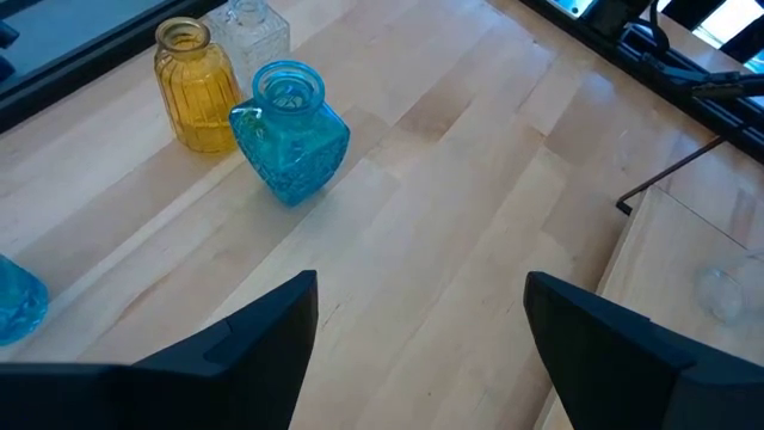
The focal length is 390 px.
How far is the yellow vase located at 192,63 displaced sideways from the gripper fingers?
15.3cm to the left
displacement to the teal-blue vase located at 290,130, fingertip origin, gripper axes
7.6cm to the left, 2.1cm up and 17.6cm forward
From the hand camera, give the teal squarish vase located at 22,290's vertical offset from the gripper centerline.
7.8cm down
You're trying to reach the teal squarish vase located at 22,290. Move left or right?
left
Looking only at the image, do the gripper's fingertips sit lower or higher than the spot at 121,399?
higher
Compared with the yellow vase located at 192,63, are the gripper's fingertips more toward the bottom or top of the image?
bottom
